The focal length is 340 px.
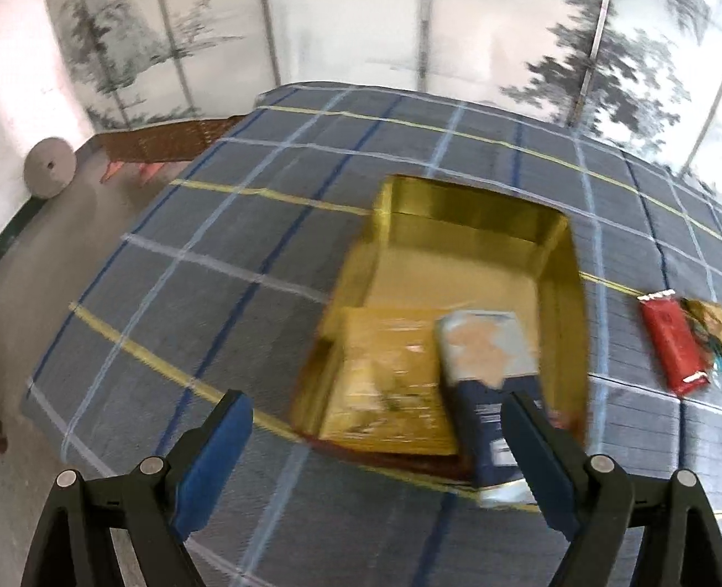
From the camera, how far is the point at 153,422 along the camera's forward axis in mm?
221

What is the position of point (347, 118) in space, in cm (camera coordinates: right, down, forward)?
(-2.3, -27.1, 47.7)

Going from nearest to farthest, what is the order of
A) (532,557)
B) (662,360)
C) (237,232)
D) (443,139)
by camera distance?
(532,557), (662,360), (237,232), (443,139)

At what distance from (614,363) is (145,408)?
397mm

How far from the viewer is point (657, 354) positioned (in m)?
0.227

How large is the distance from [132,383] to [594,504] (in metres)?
0.316

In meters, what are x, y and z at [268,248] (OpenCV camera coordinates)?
(-0.089, -0.043, 0.320)

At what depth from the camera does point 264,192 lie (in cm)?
37.3

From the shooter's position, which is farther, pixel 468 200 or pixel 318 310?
pixel 468 200

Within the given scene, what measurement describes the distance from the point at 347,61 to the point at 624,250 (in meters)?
0.992

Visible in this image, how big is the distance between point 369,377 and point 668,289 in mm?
355

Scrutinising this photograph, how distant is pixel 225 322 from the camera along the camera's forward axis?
0.896 feet

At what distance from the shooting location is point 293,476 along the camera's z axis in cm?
20.1

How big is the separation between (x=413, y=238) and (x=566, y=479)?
276mm

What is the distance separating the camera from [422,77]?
0.908 m

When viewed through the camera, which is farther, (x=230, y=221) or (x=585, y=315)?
(x=230, y=221)

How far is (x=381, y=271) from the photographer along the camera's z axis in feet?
0.981

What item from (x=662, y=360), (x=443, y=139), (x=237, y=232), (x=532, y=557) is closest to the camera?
(x=532, y=557)

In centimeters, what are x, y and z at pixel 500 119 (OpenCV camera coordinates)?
(22.6, -29.0, 47.7)

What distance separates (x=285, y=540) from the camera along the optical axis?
0.566 ft

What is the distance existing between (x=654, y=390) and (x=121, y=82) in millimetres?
2033

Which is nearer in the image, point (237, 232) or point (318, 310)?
point (318, 310)

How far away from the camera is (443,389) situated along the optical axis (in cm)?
18.4
